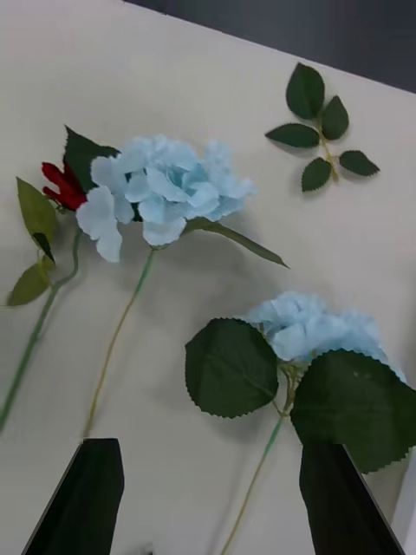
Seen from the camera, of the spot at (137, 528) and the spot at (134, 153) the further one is the spot at (137, 528).
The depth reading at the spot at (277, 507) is 0.324 m.
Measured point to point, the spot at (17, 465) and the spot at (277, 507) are 0.263 m apart.
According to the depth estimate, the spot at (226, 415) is 0.288 m from the camera.
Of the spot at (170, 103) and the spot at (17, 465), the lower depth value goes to the spot at (17, 465).
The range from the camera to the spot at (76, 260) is 0.372 m.
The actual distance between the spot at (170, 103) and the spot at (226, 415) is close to 0.345 m.
